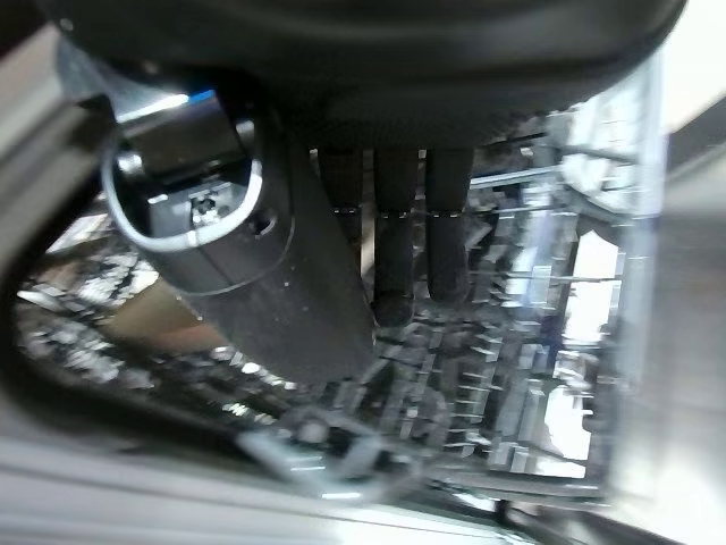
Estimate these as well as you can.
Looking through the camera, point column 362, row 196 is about 0.136 m away.
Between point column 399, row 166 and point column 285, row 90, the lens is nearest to point column 285, row 90.
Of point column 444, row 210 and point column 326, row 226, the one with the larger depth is point column 444, row 210.
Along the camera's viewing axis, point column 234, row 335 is 0.070 m out.
